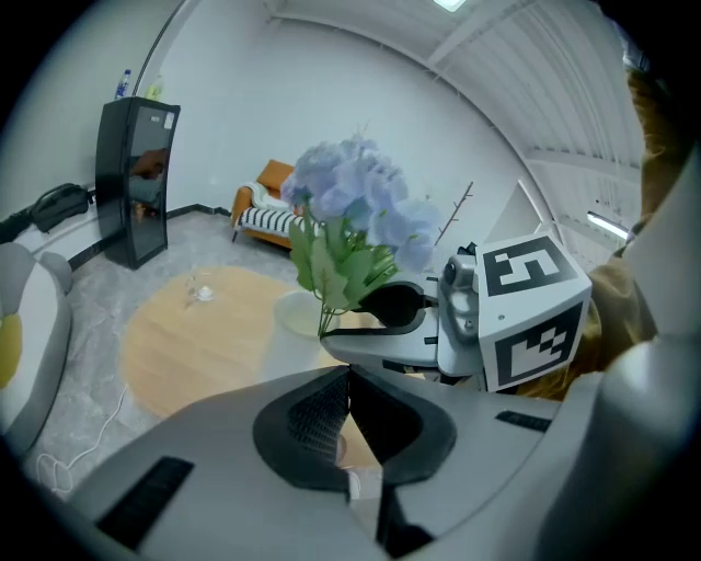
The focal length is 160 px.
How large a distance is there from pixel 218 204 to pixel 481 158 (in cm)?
360.3

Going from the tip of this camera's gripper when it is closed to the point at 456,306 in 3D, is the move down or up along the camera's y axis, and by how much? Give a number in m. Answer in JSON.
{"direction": "up", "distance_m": 0.038}

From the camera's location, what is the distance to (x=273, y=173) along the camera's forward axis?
147.3 cm

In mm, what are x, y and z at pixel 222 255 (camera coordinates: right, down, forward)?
(-1088, -234, 1232)

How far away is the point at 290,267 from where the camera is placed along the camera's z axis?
152.1 cm

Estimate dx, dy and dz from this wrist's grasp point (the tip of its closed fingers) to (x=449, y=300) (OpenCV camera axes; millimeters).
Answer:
(66, -40, 0)

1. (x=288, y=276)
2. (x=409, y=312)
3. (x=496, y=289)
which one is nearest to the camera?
(x=496, y=289)

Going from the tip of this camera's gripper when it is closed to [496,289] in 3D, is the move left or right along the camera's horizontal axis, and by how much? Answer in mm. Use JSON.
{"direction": "right", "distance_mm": 75}

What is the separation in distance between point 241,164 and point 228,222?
72.3 cm

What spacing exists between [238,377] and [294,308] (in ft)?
0.782

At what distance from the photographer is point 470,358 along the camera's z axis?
0.079 meters

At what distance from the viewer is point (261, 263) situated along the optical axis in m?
1.388

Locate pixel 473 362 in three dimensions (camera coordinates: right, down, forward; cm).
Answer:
(7.2, 4.6, 7.7)

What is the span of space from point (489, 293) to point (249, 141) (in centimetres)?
242.1

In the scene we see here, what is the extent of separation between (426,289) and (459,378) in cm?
7.7

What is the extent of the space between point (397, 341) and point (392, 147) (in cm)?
223.4

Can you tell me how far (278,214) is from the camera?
147.4 cm

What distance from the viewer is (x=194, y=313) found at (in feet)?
1.082

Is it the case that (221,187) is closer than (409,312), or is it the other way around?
(409,312)

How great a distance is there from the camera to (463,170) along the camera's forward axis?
1713 millimetres

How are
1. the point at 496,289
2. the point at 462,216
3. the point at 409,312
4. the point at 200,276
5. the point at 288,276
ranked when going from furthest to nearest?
the point at 462,216
the point at 288,276
the point at 200,276
the point at 409,312
the point at 496,289

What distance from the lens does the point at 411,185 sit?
1830 mm

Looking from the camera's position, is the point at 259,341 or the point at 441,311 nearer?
the point at 441,311

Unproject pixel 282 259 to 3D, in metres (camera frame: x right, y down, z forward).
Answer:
(-0.664, -0.237, 1.586)

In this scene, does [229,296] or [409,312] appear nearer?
[409,312]

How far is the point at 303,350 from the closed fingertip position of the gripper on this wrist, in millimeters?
83

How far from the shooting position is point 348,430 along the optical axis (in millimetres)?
282
